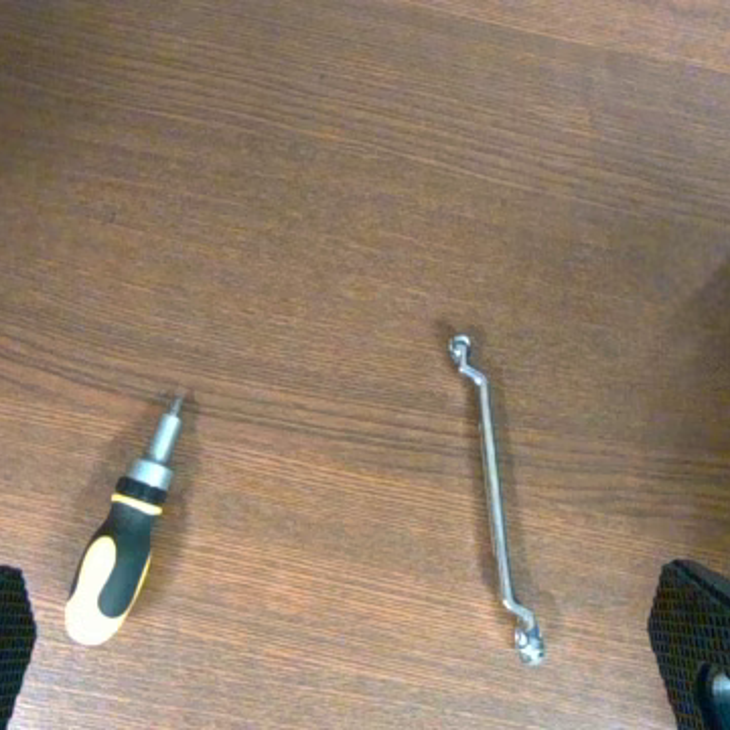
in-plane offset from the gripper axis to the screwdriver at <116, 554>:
left: 10.3 cm / down: 13.5 cm
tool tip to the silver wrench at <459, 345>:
25.8 cm
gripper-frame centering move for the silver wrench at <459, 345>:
right: 5.9 cm / down: 6.9 cm
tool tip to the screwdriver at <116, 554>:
23.2 cm
